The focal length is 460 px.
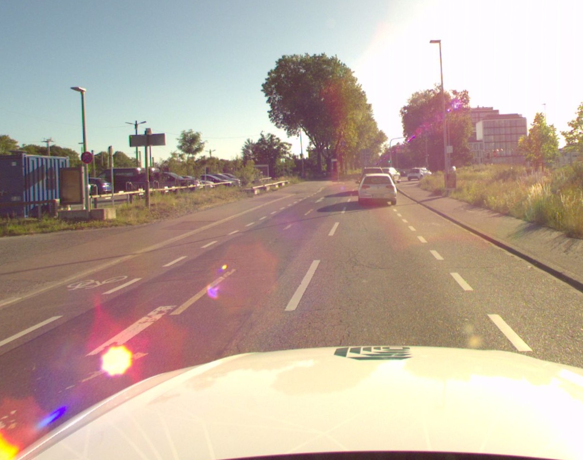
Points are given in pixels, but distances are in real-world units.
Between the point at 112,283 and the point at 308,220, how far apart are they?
8.30m

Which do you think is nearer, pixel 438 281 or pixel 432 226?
pixel 438 281

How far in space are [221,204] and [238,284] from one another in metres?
19.3

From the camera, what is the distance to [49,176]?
1888 cm

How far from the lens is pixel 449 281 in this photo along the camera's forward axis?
6404mm

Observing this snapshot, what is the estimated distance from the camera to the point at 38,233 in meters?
15.8

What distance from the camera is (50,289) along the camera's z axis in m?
8.63

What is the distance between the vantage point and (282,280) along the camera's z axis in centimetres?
704

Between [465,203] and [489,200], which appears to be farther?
[465,203]

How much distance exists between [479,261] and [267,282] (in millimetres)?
3661

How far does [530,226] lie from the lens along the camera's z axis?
447 inches

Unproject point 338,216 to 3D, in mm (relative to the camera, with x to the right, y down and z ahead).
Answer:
(1748, -478, 16462)

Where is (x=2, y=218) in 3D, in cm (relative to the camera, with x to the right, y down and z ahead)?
(-969, -52, 1780)

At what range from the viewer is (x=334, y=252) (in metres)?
9.17

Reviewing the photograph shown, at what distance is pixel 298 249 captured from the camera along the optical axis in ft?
32.1

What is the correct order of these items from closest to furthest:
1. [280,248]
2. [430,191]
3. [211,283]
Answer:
[211,283] < [280,248] < [430,191]

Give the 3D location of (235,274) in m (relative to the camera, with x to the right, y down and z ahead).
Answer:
(-0.84, 0.67, 7.85)

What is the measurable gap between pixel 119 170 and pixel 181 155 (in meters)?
24.7

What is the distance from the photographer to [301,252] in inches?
369

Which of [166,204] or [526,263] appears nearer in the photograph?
[526,263]

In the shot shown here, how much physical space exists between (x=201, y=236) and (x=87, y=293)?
6.26 metres

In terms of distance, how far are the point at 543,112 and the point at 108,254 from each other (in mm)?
44629

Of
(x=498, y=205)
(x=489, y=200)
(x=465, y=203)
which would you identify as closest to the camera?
(x=498, y=205)
